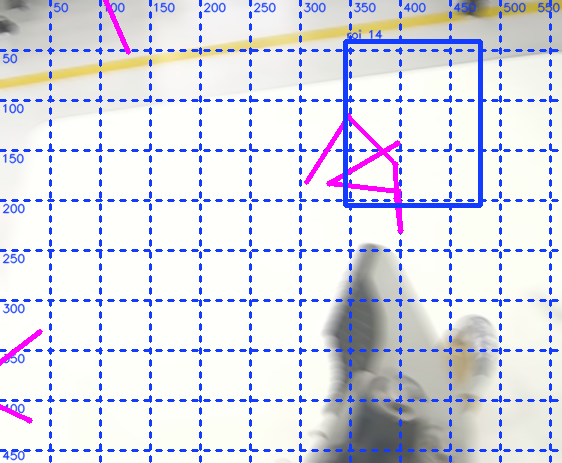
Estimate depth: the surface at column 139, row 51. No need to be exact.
I'd say 2190mm.
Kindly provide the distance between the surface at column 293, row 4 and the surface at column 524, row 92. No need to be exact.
Roughly 2245mm.
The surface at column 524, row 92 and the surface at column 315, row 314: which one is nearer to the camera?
Looks like the surface at column 315, row 314.
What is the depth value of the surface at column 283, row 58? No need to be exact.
The surface at column 283, row 58 sits about 2107mm away.
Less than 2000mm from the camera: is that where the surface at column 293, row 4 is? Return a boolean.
false
